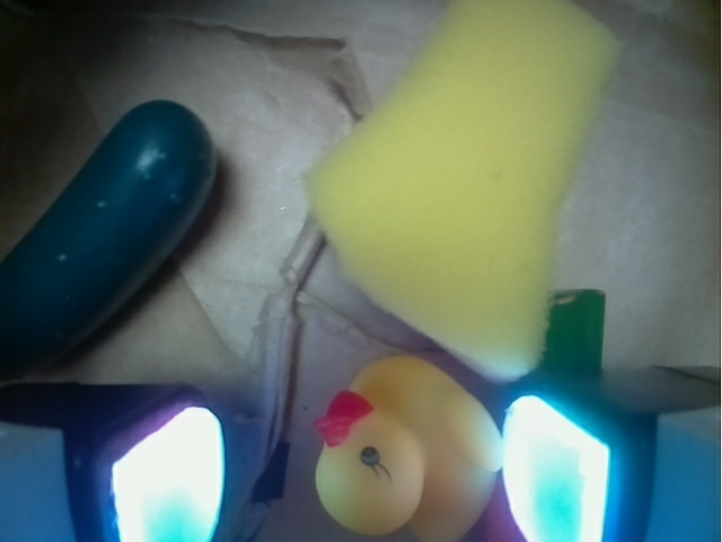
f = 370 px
est. distance the point at (x=353, y=81) to the point at (x=612, y=322) (cm) = 7.5
the point at (x=587, y=93) z-depth (cm) = 7.5
measured depth of the point at (x=612, y=322) (cm) = 7.4
camera range to the point at (x=98, y=105) (cm) = 8.7
